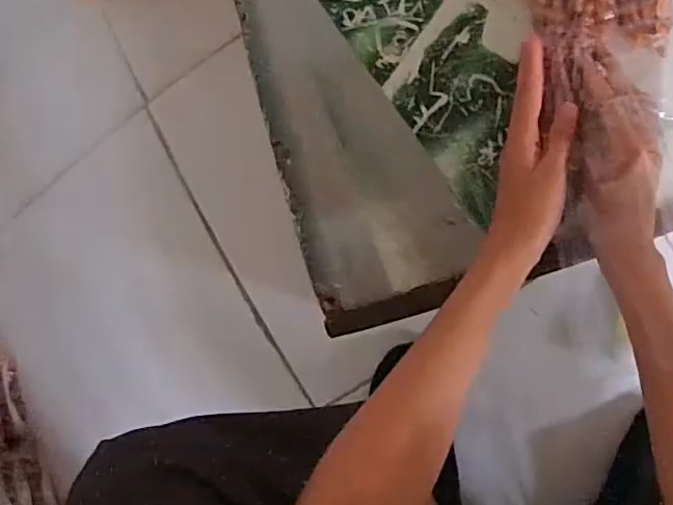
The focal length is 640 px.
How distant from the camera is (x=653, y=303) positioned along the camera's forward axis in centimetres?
37.5

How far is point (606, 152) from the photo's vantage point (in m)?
0.39

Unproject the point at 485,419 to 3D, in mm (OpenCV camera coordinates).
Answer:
(146, 169, 613)

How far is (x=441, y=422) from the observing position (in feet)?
1.19

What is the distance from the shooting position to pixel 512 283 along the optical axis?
0.39 m

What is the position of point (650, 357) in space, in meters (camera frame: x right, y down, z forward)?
(0.196, 0.069, 0.365)

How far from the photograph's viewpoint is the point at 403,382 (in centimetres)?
36.2

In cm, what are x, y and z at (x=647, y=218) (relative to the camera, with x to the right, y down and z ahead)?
(20.4, -2.1, 38.5)

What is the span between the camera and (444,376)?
371 millimetres

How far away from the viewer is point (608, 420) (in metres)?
0.61

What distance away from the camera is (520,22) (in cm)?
45.0

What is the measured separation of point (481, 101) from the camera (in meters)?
0.46
